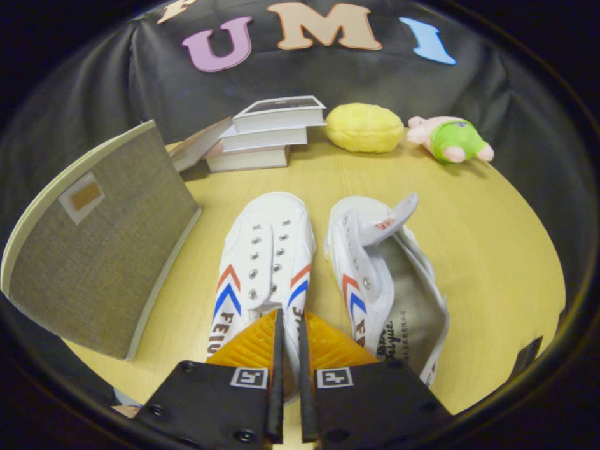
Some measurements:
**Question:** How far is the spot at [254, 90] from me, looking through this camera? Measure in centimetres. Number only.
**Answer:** 61.4

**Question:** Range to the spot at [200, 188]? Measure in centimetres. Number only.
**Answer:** 34.0

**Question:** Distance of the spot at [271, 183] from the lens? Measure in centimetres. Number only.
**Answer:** 32.8

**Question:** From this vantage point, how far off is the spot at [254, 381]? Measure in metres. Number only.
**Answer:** 0.058

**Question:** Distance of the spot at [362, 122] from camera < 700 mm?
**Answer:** Yes

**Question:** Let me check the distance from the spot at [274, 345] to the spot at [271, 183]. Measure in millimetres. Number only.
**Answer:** 280

